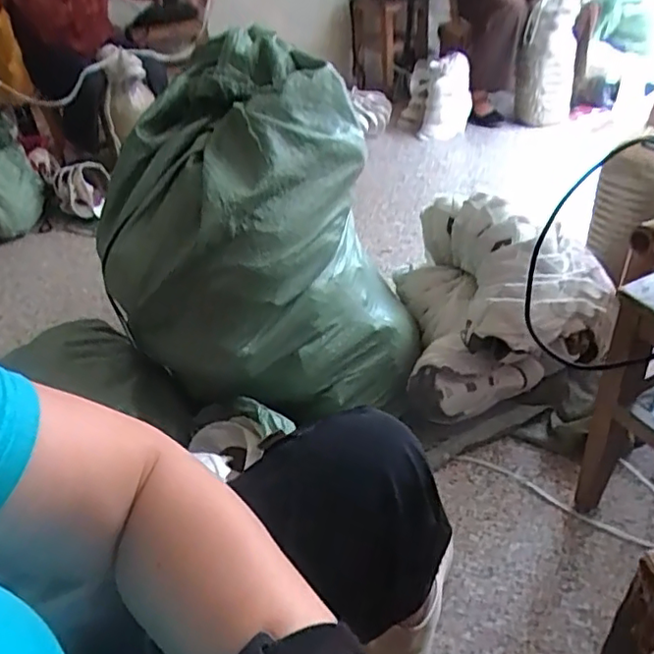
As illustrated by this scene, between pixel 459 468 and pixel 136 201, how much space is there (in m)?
0.69

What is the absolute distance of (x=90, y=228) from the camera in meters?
1.97

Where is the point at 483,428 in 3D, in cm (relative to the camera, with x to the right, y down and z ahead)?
(28.6, 18.5, 110.7)

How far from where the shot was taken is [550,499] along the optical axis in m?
0.97

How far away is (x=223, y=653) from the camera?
27.8 cm

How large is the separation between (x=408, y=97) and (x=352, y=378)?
189.4 cm

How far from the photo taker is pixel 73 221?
2004 millimetres

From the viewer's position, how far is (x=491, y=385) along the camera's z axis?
1.07m

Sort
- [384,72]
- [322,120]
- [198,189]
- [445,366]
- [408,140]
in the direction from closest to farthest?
[198,189] → [322,120] → [445,366] → [408,140] → [384,72]

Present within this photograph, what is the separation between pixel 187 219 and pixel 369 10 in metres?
2.17

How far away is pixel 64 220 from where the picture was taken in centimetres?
202.1

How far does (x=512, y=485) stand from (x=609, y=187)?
2.321 feet

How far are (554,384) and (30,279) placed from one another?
140.6 centimetres

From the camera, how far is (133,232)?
918mm

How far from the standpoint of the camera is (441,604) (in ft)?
2.74

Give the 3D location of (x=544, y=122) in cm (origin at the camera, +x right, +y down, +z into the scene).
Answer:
(88.8, -83.6, 247.9)

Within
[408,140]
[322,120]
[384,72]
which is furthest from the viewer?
[384,72]

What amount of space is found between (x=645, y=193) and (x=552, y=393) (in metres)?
0.47

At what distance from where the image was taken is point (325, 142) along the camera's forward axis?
92.5 cm

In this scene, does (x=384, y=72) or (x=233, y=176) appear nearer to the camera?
(x=233, y=176)

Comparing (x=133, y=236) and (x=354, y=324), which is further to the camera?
(x=354, y=324)

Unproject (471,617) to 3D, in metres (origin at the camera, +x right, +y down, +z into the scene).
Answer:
(0.198, 0.397, 0.830)

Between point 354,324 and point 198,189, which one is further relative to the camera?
point 354,324
